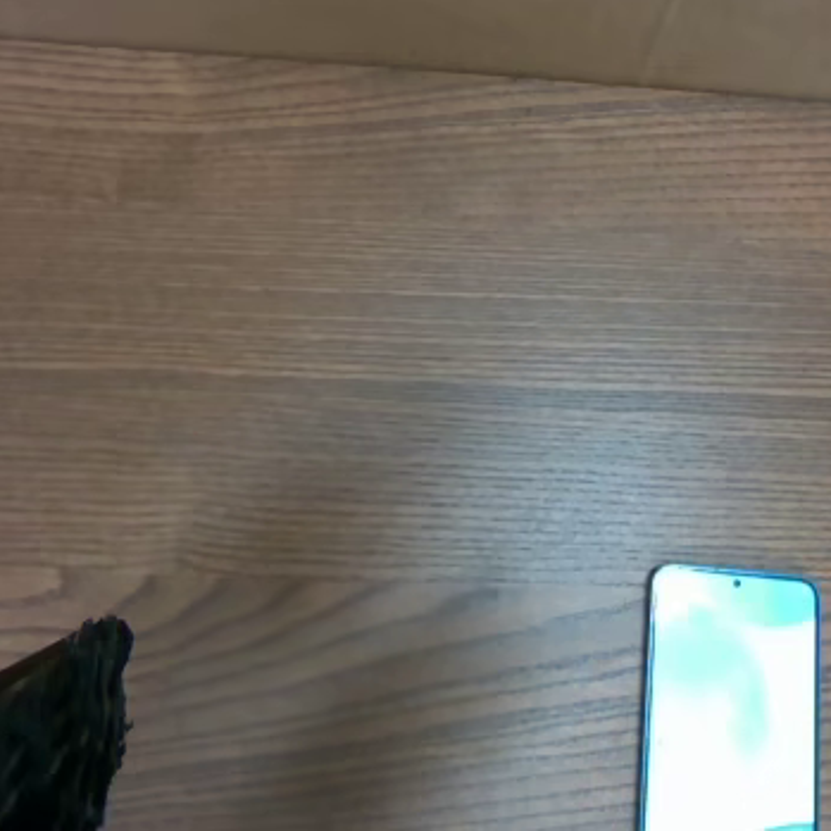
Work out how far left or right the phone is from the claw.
Right 101 mm
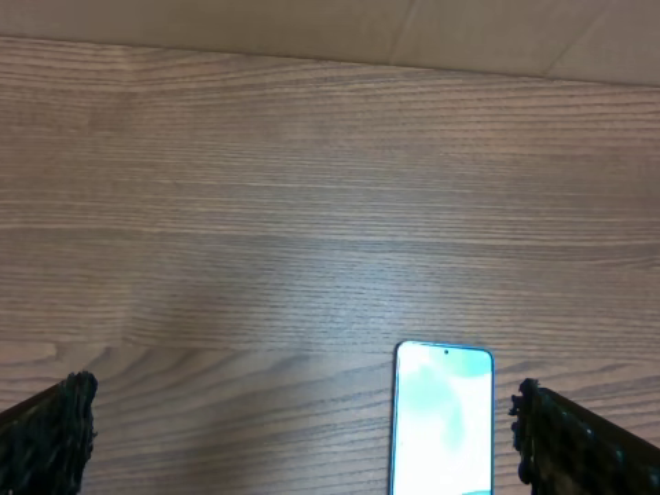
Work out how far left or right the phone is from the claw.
Right 101 mm
